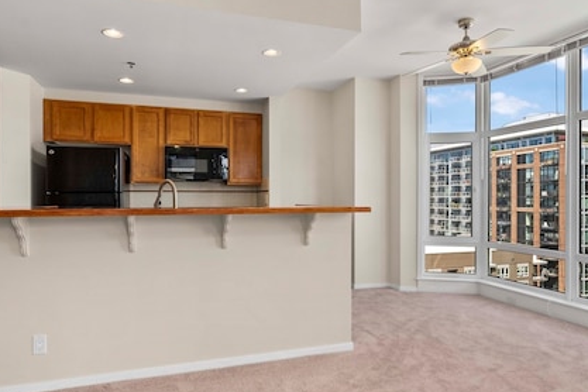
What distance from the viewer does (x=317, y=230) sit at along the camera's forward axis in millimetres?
3056

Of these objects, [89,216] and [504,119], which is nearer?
[89,216]

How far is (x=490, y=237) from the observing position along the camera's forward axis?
510cm

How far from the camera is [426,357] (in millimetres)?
2975

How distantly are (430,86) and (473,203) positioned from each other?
5.22ft

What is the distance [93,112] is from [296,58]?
2585 mm

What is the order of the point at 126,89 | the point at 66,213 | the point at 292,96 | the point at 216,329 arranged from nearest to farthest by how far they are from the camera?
the point at 66,213, the point at 216,329, the point at 126,89, the point at 292,96

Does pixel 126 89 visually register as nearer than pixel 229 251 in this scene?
No

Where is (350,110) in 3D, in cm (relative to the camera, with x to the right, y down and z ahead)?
(73, -111, 554)

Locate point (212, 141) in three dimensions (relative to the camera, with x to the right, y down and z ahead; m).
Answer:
(-1.04, -0.68, 5.33)

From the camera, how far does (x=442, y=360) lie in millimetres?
2921

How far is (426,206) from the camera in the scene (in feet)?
17.8

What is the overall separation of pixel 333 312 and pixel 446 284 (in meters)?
2.69

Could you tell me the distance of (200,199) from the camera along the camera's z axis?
5.56 m

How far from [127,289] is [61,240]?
1.59 ft

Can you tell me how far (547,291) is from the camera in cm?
435

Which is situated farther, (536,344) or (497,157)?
(497,157)

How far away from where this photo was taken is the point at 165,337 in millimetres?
2648

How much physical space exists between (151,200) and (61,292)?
304 cm

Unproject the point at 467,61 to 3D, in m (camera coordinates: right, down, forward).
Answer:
(1.35, -1.04, 3.32)

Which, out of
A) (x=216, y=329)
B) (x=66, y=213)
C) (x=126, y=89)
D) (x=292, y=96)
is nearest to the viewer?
(x=66, y=213)

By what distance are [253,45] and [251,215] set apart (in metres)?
1.44

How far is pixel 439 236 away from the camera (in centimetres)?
539
